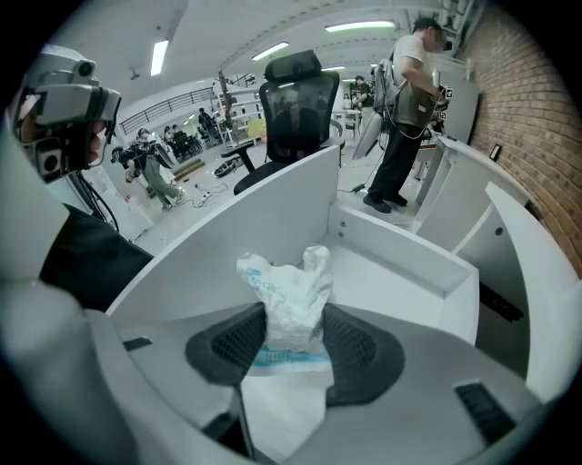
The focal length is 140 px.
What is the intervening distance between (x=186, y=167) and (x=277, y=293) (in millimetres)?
4041

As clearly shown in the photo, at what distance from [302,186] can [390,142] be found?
44.30 inches

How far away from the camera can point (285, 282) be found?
0.320 feet

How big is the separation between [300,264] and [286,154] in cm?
90.9

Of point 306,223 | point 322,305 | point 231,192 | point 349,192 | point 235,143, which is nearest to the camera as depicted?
point 322,305

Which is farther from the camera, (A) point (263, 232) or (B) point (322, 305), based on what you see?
(A) point (263, 232)

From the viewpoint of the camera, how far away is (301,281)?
9.9 cm

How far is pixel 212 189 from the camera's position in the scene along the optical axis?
1852 millimetres

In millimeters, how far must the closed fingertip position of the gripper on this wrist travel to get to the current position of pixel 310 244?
171

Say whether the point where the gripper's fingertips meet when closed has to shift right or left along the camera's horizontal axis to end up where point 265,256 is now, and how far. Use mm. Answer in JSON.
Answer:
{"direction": "left", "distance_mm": 30}

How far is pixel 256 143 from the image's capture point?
3.68 m

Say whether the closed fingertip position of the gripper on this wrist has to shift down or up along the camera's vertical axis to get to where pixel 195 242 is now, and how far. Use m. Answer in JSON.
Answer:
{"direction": "up", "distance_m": 0.046}

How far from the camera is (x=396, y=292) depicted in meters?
0.20

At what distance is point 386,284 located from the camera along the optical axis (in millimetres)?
217

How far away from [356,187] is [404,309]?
4.892 feet

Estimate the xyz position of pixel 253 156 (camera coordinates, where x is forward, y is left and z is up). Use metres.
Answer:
(2.707, 0.889, 1.707)

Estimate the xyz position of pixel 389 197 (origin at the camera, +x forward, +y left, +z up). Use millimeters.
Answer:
(1162, -940, 362)

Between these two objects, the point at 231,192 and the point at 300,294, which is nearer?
the point at 300,294

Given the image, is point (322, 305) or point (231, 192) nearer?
point (322, 305)

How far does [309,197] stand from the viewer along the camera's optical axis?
7.65 inches

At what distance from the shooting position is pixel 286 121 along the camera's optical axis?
2.412 feet

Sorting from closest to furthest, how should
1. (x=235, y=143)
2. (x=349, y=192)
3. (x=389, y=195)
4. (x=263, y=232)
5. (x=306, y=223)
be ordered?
(x=263, y=232), (x=306, y=223), (x=389, y=195), (x=349, y=192), (x=235, y=143)

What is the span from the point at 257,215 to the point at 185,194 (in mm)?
2584

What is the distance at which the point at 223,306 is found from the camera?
5.74 inches

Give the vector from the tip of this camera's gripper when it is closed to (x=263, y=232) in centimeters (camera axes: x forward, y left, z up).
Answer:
(4.7, 2.8, 5.4)

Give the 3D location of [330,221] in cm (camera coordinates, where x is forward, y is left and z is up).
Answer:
(28.1, -7.7, 2.8)

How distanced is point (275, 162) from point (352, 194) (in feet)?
2.93
